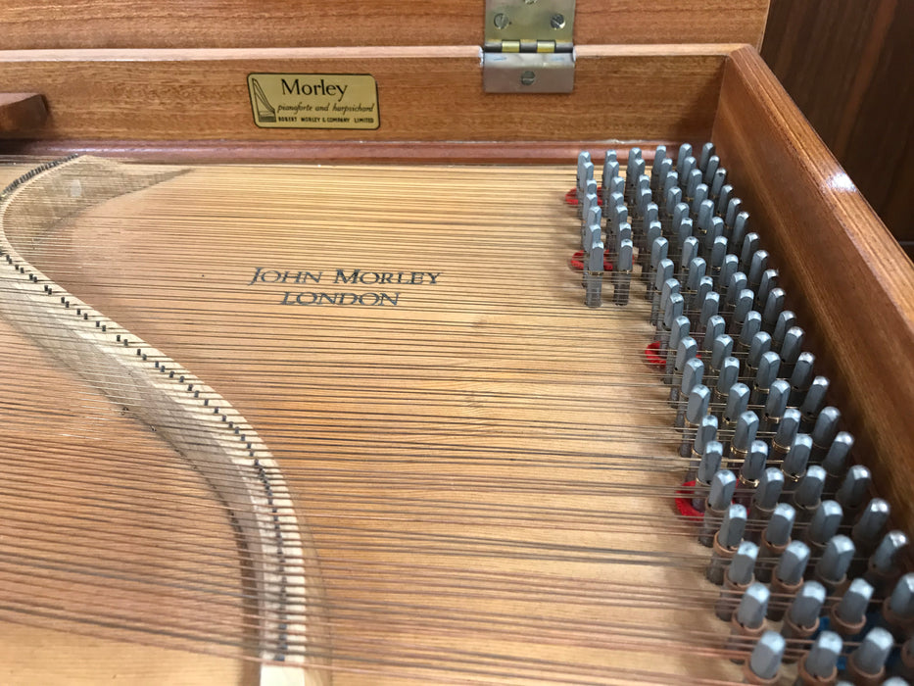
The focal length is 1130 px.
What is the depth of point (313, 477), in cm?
37.7
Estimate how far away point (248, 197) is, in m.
0.522
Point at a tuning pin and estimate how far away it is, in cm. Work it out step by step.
Position in the image: (737, 579)
Endpoints: (721, 618), (751, 542)
Apparent size = √((751 - 721)² + (618 - 542)²) = 82 px
Physical size ≈ 2.3 cm
Distance = focal length × physical size / apparent size = 1130 × 2.3 / 82 = 31.7 cm
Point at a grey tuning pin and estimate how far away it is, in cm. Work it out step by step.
Position in the image: (716, 509)
Endpoints: (708, 570), (725, 469)
Apparent size = √((725 - 708)² + (570 - 469)²) = 102 px
Physical size ≈ 3.1 cm
Distance = focal length × physical size / apparent size = 1130 × 3.1 / 102 = 34.3 cm
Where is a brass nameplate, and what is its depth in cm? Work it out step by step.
Position in the image: (313, 100)
Endpoints: (251, 98), (377, 103)
Apparent size = √((377 - 251)² + (103 - 98)²) = 126 px
Physical size ≈ 5.9 cm
Distance = focal length × physical size / apparent size = 1130 × 5.9 / 126 = 52.9 cm
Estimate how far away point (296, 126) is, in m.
0.543
